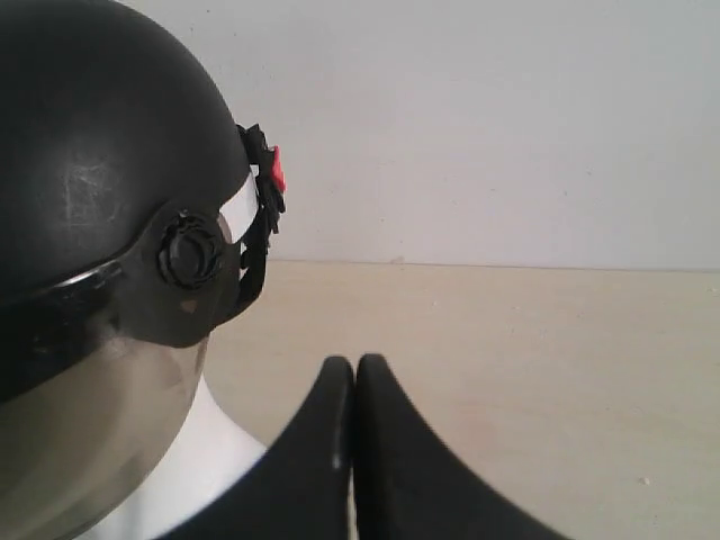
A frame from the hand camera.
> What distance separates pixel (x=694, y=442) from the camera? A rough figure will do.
about 451 millimeters
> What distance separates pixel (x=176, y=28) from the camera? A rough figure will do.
about 670 millimeters
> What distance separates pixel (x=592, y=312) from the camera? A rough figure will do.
about 624 millimeters
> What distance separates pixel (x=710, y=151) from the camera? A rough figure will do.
about 584 millimeters
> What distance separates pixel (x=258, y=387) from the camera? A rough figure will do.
about 585 millimeters
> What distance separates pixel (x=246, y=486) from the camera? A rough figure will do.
about 71 millimeters
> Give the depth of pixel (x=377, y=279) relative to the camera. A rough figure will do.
about 750 millimeters
